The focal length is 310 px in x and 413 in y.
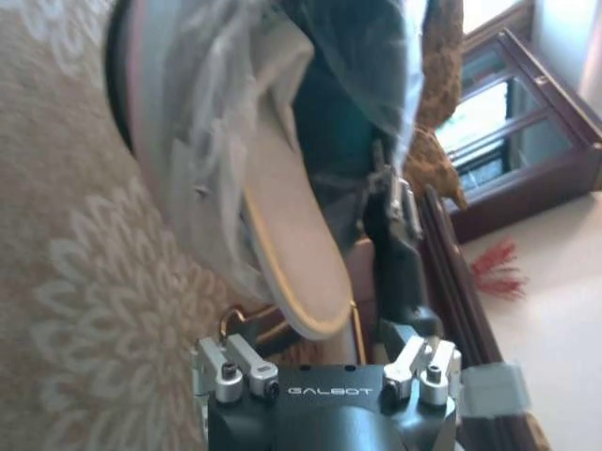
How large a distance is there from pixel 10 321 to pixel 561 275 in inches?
118.68

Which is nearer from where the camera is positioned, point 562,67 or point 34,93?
point 34,93

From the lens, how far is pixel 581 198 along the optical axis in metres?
2.490

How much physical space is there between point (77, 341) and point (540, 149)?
10.489ft

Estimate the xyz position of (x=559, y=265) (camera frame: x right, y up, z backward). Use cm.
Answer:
(196.0, -21.2, -234.4)

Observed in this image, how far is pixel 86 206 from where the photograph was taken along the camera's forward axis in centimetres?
44.9

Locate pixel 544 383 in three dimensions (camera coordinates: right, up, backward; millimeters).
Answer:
(1622, -790, -2062)

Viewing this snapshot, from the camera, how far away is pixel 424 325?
11.08 inches

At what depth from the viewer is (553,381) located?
2.050m

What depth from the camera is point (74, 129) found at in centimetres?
46.1

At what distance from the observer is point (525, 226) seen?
2583 millimetres

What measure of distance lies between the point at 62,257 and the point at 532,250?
118.20 inches

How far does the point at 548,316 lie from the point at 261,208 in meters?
2.744

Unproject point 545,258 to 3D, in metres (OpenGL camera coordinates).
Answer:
(1.902, -0.179, -2.407)

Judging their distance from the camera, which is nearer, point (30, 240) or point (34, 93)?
point (30, 240)

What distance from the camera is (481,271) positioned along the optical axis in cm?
241.9

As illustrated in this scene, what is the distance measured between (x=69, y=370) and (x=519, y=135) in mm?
3216

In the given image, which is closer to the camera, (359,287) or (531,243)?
(359,287)

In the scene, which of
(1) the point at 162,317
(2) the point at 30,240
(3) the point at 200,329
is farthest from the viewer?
(3) the point at 200,329

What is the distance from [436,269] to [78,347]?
54.8 cm

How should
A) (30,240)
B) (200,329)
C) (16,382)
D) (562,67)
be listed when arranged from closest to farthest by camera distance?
(16,382) < (30,240) < (200,329) < (562,67)

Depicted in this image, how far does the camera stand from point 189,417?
0.535 meters

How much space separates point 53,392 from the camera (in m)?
0.352
